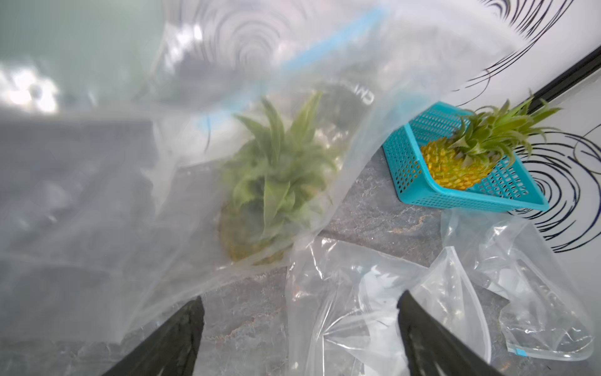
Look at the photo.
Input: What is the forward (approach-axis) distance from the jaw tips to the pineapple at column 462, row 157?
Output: The axial distance from the jaws to the pineapple at column 462, row 157 is 291 mm.
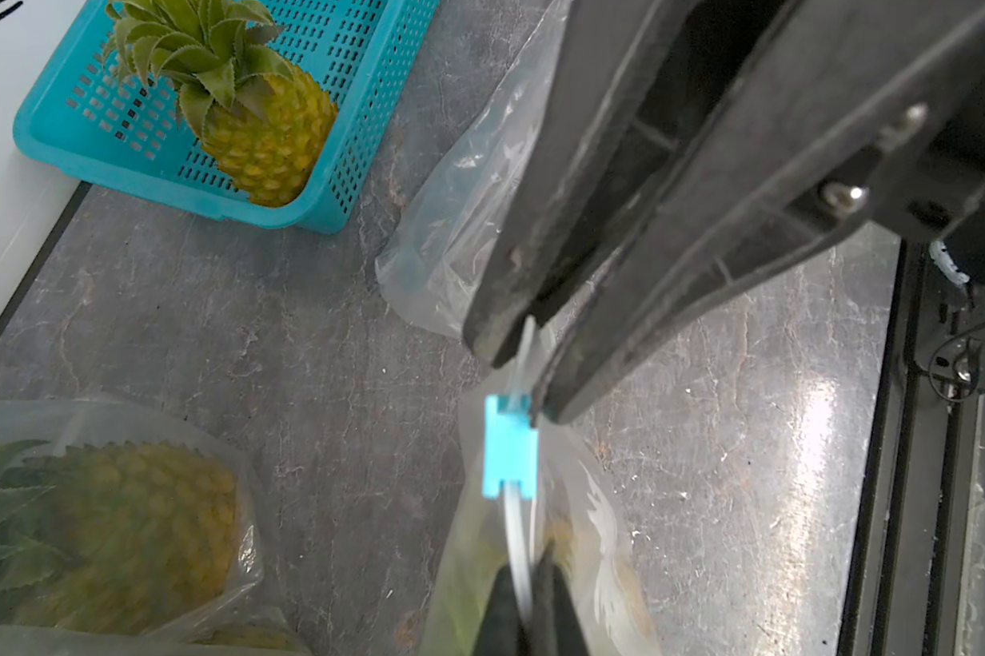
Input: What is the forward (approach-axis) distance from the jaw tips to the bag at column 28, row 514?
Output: The axial distance from the jaws to the bag at column 28, row 514 is 113 mm.
